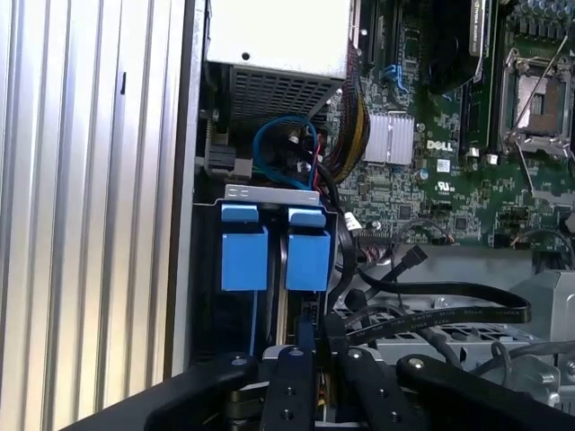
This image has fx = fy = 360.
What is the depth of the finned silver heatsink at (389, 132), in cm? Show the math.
Actual size: about 4.3 cm
Opposite edges: (387, 162), (391, 113)
Apparent size = sqrt((391 - 387)^2 + (162 - 113)^2) = 49 px
Depth = focal length * actual size / apparent size = 360 * 4.3 / 49 = 31.6 cm
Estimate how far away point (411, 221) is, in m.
0.321
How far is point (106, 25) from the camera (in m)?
0.294
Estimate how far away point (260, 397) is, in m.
0.102
